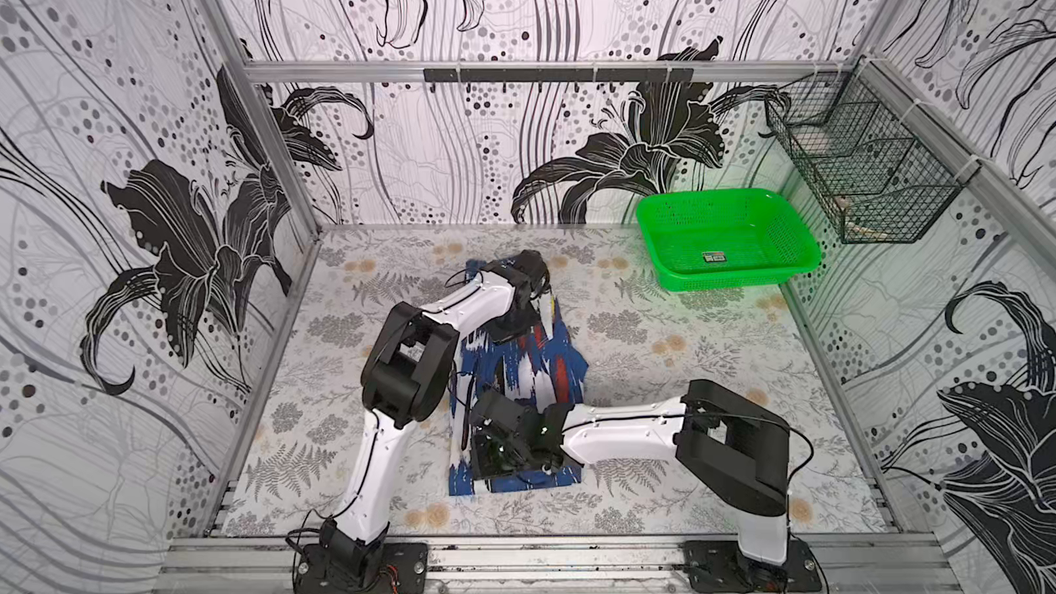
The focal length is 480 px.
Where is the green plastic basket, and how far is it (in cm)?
(691, 244), 118.5 cm
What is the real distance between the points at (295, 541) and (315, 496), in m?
0.078
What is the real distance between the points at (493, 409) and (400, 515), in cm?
29.3
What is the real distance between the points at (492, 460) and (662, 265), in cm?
54.4
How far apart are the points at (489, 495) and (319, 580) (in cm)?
28.7
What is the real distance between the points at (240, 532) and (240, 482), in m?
0.085
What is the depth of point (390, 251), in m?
1.190
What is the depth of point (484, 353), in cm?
98.5
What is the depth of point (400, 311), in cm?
60.5
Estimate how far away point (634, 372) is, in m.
0.974
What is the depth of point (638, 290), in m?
1.114
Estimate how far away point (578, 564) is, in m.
0.765
